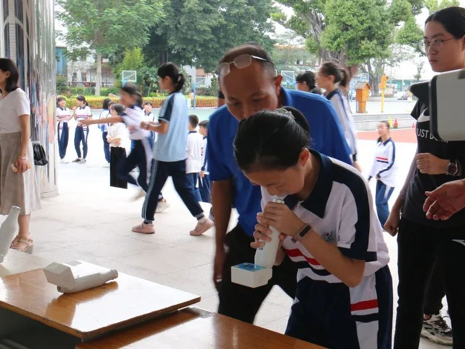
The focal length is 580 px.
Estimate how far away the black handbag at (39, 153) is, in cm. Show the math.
Endpoints: (37, 141), (42, 165)
True size: about 19.4 cm
Size in pixels = sqrt((42 - 37)^2 + (165 - 141)^2) = 25 px
Depth = focal length * true size / size in pixels = 580 * 19.4 / 25 = 450.1 cm
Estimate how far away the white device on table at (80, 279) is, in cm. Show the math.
Endpoints: (46, 278), (118, 274)
True size: about 22.3 cm
Size in pixels = sqrt((118 - 46)^2 + (278 - 274)^2) = 72 px
Depth = focal length * true size / size in pixels = 580 * 22.3 / 72 = 179.6 cm
